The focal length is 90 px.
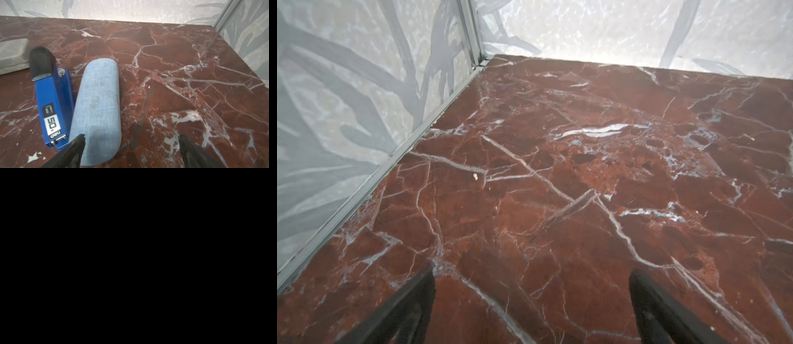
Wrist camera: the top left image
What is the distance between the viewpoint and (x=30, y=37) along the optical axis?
0.28 meters

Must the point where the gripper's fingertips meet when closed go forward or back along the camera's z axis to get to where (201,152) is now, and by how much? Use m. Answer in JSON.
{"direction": "back", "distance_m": 0.026}

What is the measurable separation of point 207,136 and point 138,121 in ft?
0.34

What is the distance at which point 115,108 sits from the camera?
12.8 centimetres

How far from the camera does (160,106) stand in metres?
0.17

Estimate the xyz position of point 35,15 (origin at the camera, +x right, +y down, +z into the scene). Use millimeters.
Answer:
(-392, -267, 390)

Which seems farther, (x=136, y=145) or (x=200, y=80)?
(x=200, y=80)

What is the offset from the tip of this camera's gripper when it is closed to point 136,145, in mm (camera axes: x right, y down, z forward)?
(9, 30, 39)

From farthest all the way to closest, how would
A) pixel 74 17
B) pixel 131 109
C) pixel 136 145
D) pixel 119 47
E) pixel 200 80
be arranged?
pixel 74 17 > pixel 119 47 > pixel 200 80 > pixel 131 109 > pixel 136 145

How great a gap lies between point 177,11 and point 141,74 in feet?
1.05

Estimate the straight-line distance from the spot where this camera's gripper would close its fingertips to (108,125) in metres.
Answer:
0.03

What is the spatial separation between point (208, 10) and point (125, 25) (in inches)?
12.21

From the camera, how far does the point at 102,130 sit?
0.11 m

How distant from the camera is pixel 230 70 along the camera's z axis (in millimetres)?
223

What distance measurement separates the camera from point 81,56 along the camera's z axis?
0.24 meters

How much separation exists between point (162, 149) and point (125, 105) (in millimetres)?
82

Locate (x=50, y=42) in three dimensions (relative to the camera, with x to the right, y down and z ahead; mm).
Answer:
(-231, -113, 271)

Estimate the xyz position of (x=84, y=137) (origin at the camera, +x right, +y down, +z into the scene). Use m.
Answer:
(-0.046, 0.049, 0.093)

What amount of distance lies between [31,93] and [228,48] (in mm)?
490

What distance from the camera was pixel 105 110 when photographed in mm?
124

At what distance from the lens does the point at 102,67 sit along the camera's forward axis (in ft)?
0.55

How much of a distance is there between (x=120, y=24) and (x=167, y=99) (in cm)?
30.0

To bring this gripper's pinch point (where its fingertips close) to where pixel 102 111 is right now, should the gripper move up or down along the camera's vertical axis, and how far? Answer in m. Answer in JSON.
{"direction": "up", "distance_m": 0.018}

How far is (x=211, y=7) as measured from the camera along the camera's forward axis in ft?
1.12

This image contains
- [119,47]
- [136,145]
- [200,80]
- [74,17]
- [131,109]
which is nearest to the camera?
[136,145]

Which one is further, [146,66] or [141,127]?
[146,66]

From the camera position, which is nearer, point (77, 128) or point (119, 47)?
point (77, 128)
